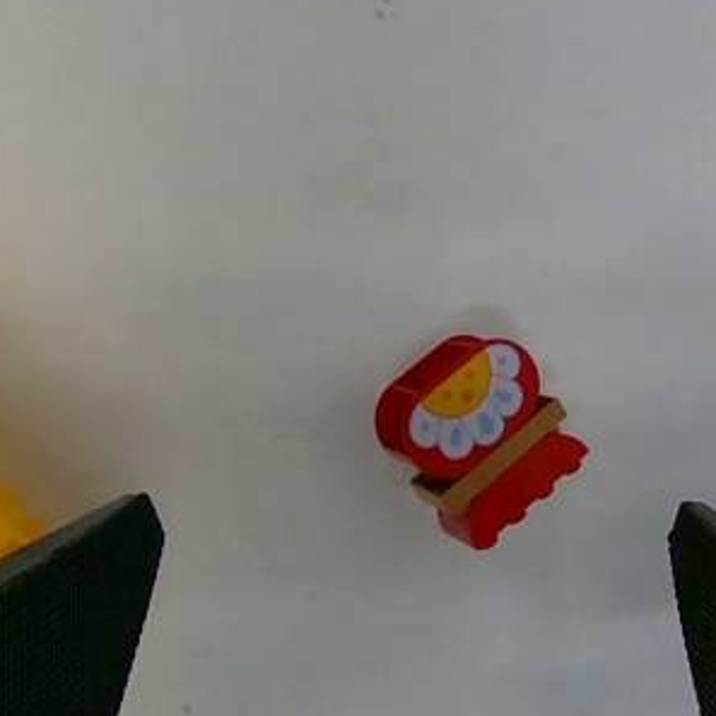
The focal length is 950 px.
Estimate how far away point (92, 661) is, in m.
0.124
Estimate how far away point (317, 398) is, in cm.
37.2
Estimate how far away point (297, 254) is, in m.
0.362
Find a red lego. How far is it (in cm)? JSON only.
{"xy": [468, 418], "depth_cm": 36.1}
